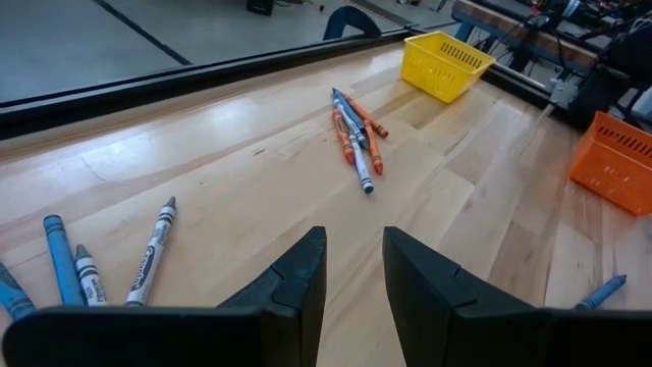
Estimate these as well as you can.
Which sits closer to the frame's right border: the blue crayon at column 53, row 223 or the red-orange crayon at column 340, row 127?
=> the red-orange crayon
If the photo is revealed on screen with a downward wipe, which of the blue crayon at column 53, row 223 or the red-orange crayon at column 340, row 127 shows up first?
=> the red-orange crayon
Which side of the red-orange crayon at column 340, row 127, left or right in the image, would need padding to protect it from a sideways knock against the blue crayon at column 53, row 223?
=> left
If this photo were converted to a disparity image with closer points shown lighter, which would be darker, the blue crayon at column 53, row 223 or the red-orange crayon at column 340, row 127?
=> the red-orange crayon
